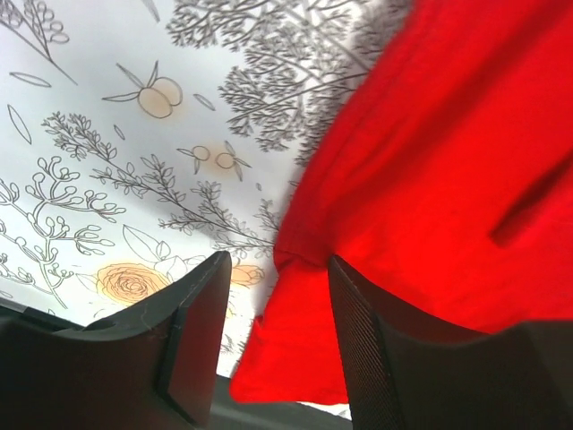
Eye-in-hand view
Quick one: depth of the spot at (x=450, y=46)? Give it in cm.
I'd estimate 9.5 cm.
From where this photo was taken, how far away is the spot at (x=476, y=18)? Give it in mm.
It's roughly 92 mm from the lens.
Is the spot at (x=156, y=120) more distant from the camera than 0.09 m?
yes
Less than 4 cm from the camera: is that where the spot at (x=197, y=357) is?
no
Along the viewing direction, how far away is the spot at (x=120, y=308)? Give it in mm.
Roughly 192 mm.
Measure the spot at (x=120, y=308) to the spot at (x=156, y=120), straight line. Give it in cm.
Roughly 12.1 cm in a straight line.
